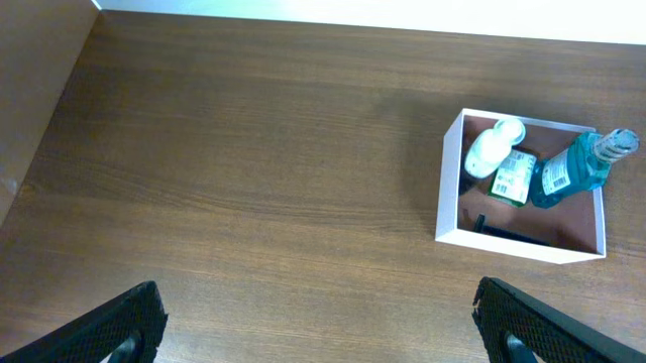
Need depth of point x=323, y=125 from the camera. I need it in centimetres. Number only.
59.8
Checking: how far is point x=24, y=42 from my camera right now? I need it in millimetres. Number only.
565
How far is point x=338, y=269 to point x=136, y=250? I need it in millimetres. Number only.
332
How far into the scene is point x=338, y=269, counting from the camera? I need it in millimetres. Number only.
511
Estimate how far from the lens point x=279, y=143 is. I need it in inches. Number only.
23.2
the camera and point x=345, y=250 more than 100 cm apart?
Nope.
